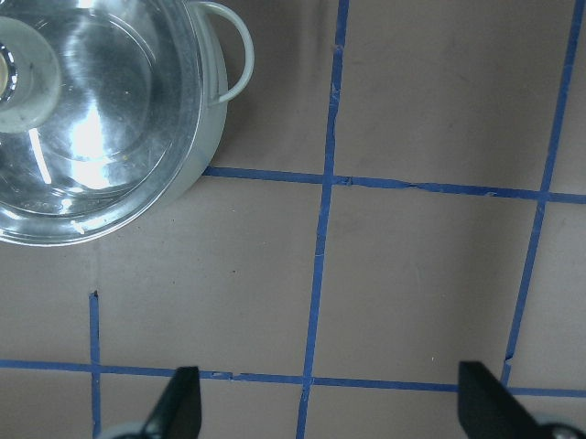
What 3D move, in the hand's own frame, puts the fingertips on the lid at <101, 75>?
0.183 m left, then 0.160 m up, then 0.233 m forward

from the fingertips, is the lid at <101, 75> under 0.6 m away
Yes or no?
yes

